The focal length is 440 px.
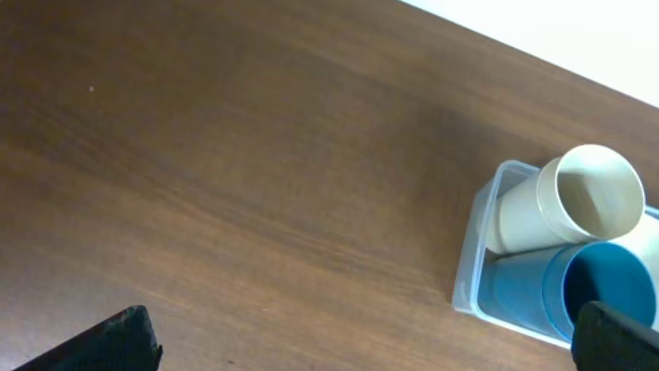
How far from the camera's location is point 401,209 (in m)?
0.57

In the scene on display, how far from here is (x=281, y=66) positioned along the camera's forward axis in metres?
0.62

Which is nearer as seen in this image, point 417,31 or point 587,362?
point 587,362

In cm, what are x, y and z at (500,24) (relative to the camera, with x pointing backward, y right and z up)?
(-63.6, 26.1, 24.5)

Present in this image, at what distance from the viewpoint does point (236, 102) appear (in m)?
0.60

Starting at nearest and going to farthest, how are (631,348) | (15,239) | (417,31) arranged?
1. (631,348)
2. (15,239)
3. (417,31)

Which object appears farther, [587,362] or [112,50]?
[112,50]

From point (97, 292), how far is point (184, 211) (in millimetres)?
127

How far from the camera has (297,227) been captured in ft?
1.81

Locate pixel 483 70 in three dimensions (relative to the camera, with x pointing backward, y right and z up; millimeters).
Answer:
(-645, 236, 176)

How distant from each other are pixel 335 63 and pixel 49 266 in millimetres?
433

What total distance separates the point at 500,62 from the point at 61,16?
631mm

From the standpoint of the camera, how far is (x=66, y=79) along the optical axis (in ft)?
1.93

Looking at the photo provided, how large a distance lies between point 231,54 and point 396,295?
1.294 feet

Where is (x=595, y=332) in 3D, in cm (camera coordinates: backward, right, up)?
(-8.4, 5.4, -3.0)

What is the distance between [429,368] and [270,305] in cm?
20.2

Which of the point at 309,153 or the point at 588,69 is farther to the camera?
the point at 588,69

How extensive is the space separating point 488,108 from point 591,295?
31.4cm

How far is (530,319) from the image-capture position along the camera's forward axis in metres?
0.40

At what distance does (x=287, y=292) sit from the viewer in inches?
20.86

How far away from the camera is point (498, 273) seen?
1.573ft

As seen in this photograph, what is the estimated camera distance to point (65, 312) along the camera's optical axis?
0.51 m

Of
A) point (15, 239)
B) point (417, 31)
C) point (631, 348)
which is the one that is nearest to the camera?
point (631, 348)
